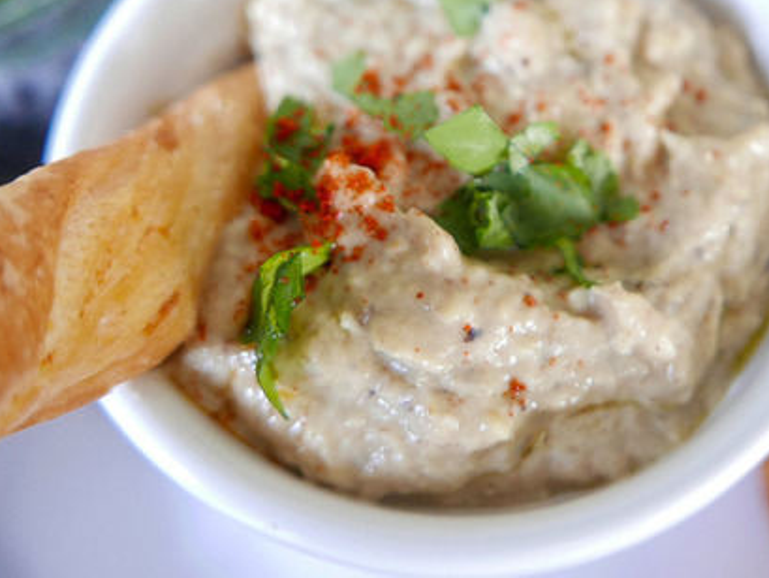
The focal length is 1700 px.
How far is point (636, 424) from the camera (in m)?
0.181
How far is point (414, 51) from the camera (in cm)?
19.1
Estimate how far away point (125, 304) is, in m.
0.167
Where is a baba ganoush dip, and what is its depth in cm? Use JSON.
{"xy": [497, 317], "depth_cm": 17.2}
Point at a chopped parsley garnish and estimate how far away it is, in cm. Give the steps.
Pixel: (525, 189)
Edge pixels: (423, 138), (636, 215)
Size in the image = sqrt((636 - 423)^2 + (215 - 138)^2) = 226 px
True size ≈ 2.4 cm
Depth = focal length * true size / size in the image = 1700 * 2.4 / 226 = 18.1 cm
